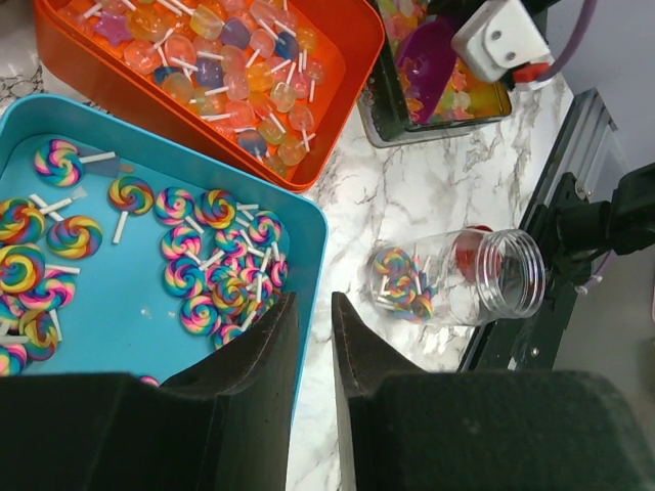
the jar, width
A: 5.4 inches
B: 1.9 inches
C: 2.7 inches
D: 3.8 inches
C
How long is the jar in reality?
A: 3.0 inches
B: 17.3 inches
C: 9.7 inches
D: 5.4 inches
D
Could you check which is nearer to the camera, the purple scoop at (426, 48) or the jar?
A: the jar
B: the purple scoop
A
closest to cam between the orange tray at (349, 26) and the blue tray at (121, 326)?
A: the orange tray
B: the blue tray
B
